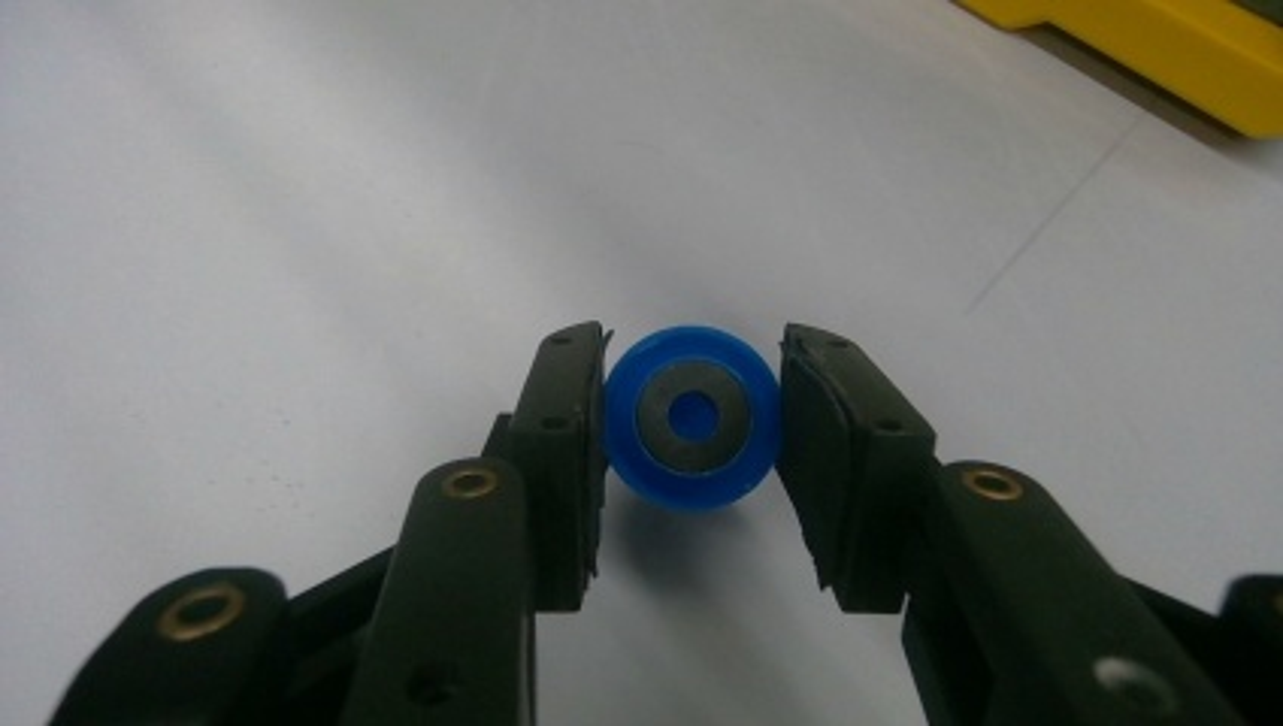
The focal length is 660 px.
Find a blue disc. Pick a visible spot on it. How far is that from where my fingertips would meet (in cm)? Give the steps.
Where the fingertips would meet: at (692, 401), depth ≈ 11.2 cm
Blue disc: at (691, 388), depth ≈ 8.8 cm
Ahead = object depth - fingertip depth = 8.8 - 11.2 = -2.4 cm
Right of the fingertips ≈ -0.2 cm
Down from the fingertips ≈ -0.3 cm
Distance = sqrt(ahead^2 + right^2 + down^2) = sqrt((-2.4)^2 + (-0.2)^2 + (-0.3)^2) = 2.4 cm
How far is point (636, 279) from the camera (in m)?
0.143
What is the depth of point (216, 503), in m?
0.115
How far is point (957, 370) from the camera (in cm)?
13.9
